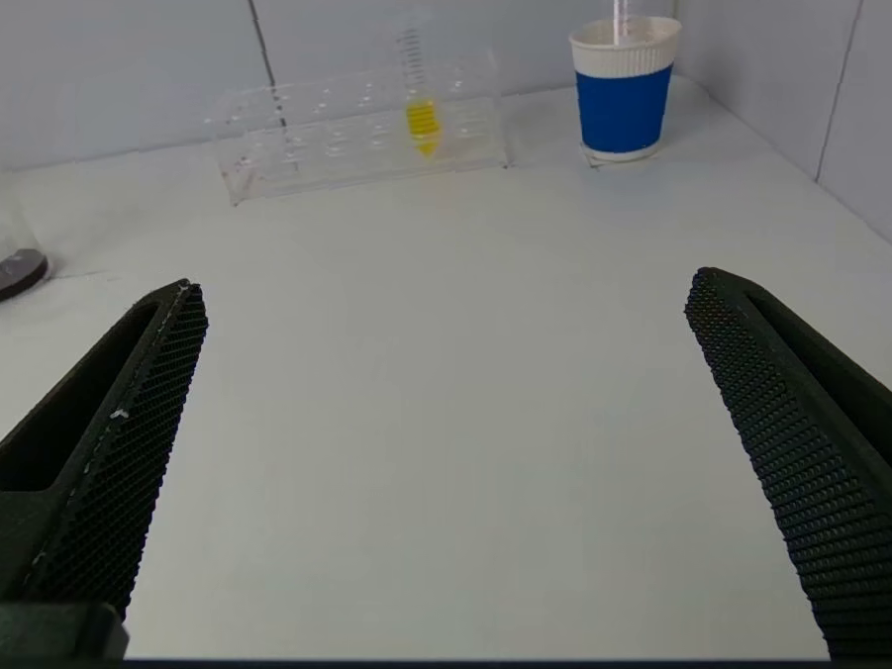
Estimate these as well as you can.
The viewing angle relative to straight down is 52 degrees.
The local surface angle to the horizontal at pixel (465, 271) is 0 degrees.
